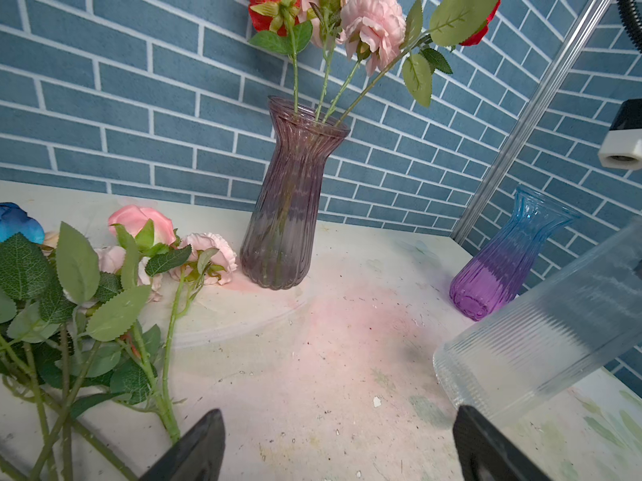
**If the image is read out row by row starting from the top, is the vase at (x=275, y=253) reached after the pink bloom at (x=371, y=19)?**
yes

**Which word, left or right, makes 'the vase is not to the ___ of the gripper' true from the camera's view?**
right

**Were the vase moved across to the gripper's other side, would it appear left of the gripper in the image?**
no

